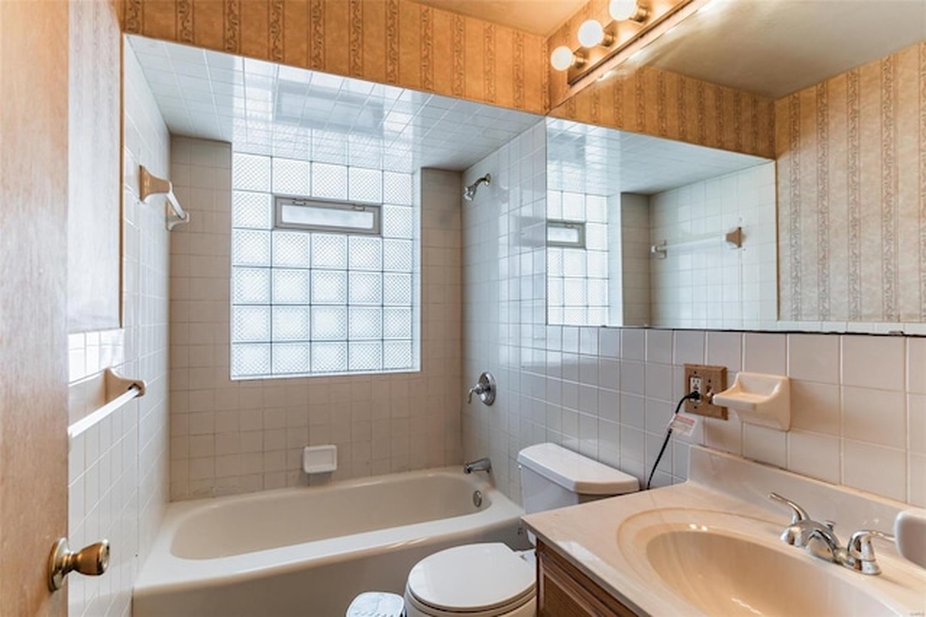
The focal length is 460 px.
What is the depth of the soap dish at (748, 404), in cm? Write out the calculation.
Endpoints: (712, 401), (790, 401)
Physical size ≈ 18.1 cm
Size in pixels = 790 − 712 = 78 px
Depth = focal length × physical size ÷ size in pixels = 460 × 18.1 ÷ 78 = 106.7 cm
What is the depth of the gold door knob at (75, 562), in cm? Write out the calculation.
Endpoints: (47, 565), (108, 565)
Physical size ≈ 8.6 cm
Size in pixels = 108 − 47 = 61 px
Depth = focal length × physical size ÷ size in pixels = 460 × 8.6 ÷ 61 = 64.9 cm
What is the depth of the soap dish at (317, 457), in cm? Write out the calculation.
Endpoints: (302, 459), (337, 459)
Physical size ≈ 19.1 cm
Size in pixels = 337 − 302 = 35 px
Depth = focal length × physical size ÷ size in pixels = 460 × 19.1 ÷ 35 = 251.0 cm
